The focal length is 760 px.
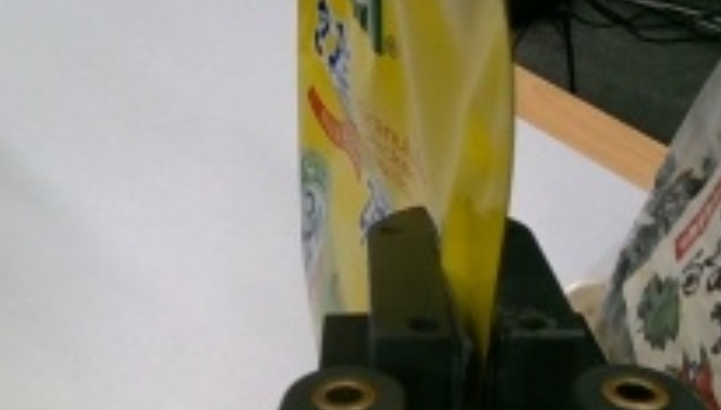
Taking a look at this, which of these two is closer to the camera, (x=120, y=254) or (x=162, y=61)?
(x=120, y=254)

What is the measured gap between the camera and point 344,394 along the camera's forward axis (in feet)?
0.233

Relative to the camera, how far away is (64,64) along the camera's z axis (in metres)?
0.561

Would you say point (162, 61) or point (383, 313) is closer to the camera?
point (383, 313)

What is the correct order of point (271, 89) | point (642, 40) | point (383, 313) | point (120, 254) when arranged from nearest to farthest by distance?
1. point (383, 313)
2. point (120, 254)
3. point (271, 89)
4. point (642, 40)

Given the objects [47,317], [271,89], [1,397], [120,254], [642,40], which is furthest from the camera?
[642,40]

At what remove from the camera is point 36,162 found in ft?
1.594

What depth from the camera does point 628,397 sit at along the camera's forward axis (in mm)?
71

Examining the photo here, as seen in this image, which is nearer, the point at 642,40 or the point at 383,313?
the point at 383,313

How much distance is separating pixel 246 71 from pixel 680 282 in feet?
1.234

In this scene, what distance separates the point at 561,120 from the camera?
0.552 m

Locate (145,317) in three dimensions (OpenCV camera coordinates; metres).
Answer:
(-0.114, 0.059, 0.405)

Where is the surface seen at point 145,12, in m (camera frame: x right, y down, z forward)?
(-0.172, -0.153, 0.613)

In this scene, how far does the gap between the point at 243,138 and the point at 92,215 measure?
110 millimetres

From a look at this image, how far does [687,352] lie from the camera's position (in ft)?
0.841

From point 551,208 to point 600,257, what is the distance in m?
0.046

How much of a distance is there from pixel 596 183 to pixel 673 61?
152.1 centimetres

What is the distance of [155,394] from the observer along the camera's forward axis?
37.2 cm

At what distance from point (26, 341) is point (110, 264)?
61mm

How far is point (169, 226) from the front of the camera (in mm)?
452

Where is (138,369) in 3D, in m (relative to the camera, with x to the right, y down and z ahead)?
(-0.111, 0.082, 0.381)

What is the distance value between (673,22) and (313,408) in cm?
211.0

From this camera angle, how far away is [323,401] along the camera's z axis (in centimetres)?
6.9
